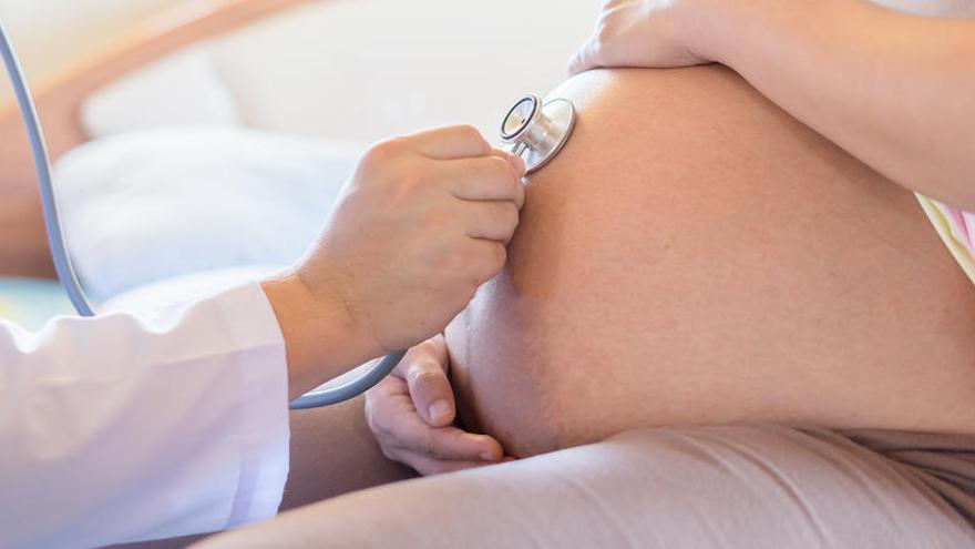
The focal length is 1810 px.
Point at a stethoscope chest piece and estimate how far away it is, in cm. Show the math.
Position in the image: (537, 129)
Opposite edges: (512, 152), (570, 101)
Size in the image = √((570 − 512)² + (152 − 101)²) = 77 px
Physical size ≈ 3.7 cm
Distance = focal length × physical size / size in the image = 1810 × 3.7 / 77 = 87.0 cm
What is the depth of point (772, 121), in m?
0.83
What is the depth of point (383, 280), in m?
0.82
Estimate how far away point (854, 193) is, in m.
0.81
